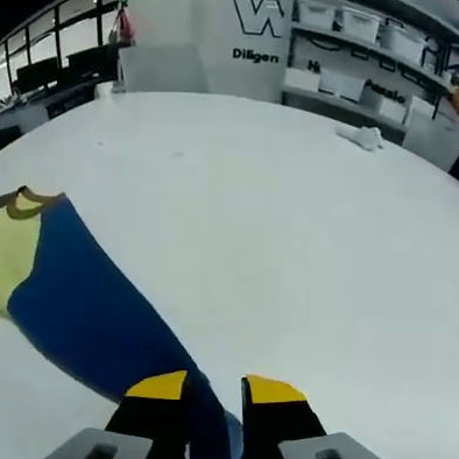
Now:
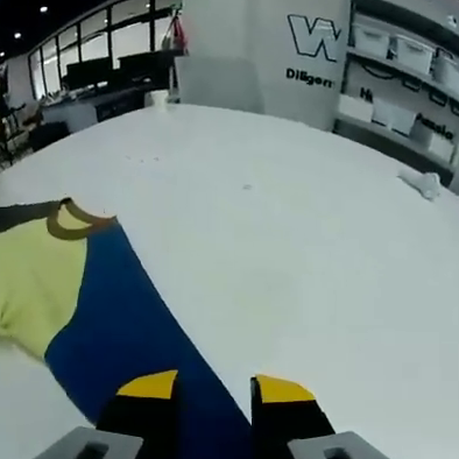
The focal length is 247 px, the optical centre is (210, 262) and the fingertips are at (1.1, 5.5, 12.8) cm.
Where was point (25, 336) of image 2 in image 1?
out of view
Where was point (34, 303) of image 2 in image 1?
out of view
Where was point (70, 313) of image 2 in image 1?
[28, 271]
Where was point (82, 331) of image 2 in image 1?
[41, 288]
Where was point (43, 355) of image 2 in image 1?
[6, 308]
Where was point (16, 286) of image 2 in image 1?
out of view
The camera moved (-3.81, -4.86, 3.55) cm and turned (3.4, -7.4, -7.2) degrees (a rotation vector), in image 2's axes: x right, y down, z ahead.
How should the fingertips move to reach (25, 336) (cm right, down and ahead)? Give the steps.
In image 1: out of view, so can't triangulate
Estimated depth ≈ 18.6 cm
Right of the camera ≈ -18.5 cm
Down from the camera ≈ 7.4 cm
Offset = (right, down, depth) − fingertips = (-18.5, 7.4, 18.6) − (1.1, 5.5, 12.8) = (-19.6, 1.9, 5.8) cm
Is that point where the fingertips would close? no
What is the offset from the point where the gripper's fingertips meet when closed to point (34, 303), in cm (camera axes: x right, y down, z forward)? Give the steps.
In image 1: out of view, so can't triangulate
Estimated depth ≈ 21.3 cm
Right of the camera ≈ -19.0 cm
Down from the camera ≈ 4.4 cm
Offset = (right, down, depth) − fingertips = (-19.0, 4.4, 21.3) − (1.1, 5.5, 12.8) = (-20.1, -1.1, 8.5) cm
Is that point where the fingertips would close? no
